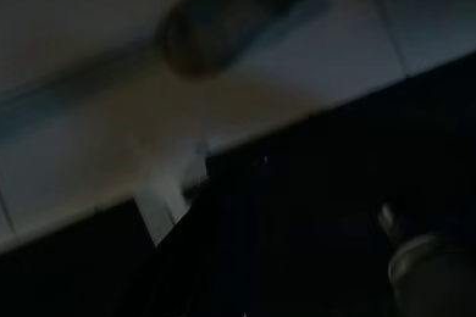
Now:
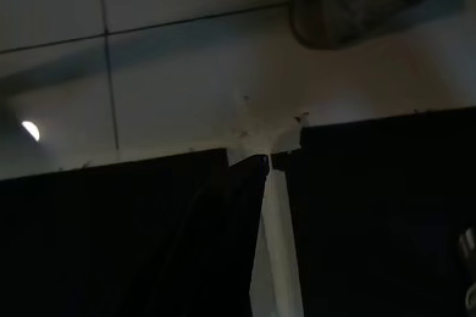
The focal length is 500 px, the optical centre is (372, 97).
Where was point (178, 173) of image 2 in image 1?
[88, 235]
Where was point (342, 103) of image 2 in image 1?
[238, 123]
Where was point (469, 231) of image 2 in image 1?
[385, 207]
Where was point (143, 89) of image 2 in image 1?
[26, 161]
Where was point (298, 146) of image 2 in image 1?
[206, 177]
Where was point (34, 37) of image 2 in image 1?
out of view
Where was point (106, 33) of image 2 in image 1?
out of view
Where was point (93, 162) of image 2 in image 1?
out of view
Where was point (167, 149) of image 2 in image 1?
[69, 214]
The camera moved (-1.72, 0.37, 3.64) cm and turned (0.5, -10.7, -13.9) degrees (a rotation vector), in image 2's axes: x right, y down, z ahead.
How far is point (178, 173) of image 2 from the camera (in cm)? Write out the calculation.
In image 1: (88, 235)
Lens distortion: small
With the camera's turn undone = (88, 235) rotated by (-0.5, 10.7, 13.9) degrees = (177, 172)
Shift in x = 177 - 178 = -1 px, too small to triangulate
Estimated depth ≈ 62.3 cm
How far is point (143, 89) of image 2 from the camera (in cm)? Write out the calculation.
In image 1: (26, 161)
Lens distortion: small
With the camera's turn undone = (26, 161) rotated by (-0.5, 10.7, 13.9) degrees = (144, 93)
Shift in y = 93 - 89 = 4 px, too small to triangulate
Estimated depth ≈ 63.2 cm
